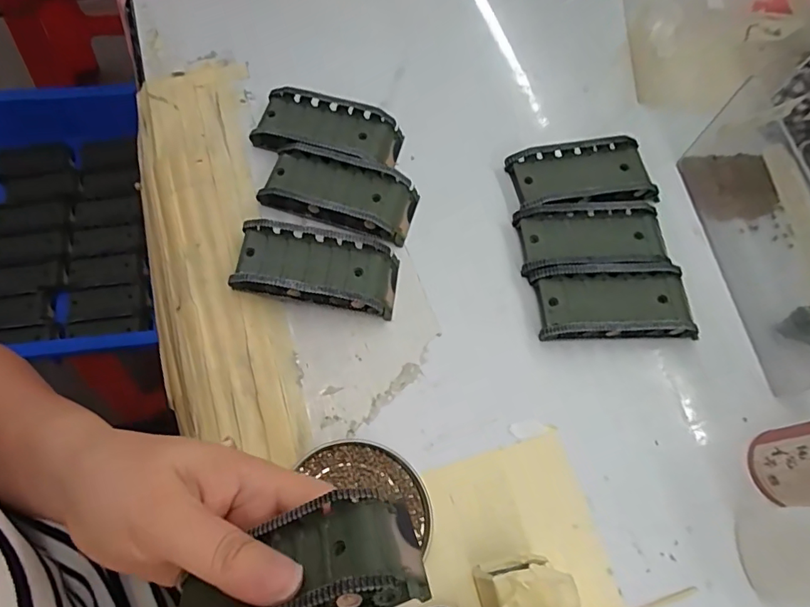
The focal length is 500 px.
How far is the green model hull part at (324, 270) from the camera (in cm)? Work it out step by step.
Edges: (239, 251), (396, 283)
True size ≈ 9.6 cm
Size in the image = √((396 - 239)² + (283 - 251)²) = 160 px
Distance from the camera = focal length · true size / size in the image = 500 · 9.6 / 160 = 30.0 cm
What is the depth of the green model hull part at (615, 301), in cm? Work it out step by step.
Edges: (537, 306), (689, 304)
True size ≈ 9.2 cm
Size in the image = √((689 - 537)² + (306 - 304)²) = 152 px
Distance from the camera = focal length · true size / size in the image = 500 · 9.2 / 152 = 30.3 cm
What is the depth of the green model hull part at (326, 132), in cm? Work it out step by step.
Edges: (260, 117), (403, 136)
True size ≈ 9.9 cm
Size in the image = √((403 - 260)² + (136 - 117)²) = 144 px
Distance from the camera = focal length · true size / size in the image = 500 · 9.9 / 144 = 34.4 cm
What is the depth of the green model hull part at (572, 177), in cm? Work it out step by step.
Edges: (509, 177), (645, 168)
True size ≈ 9.1 cm
Size in the image = √((645 - 509)² + (177 - 168)²) = 136 px
Distance from the camera = focal length · true size / size in the image = 500 · 9.1 / 136 = 33.5 cm
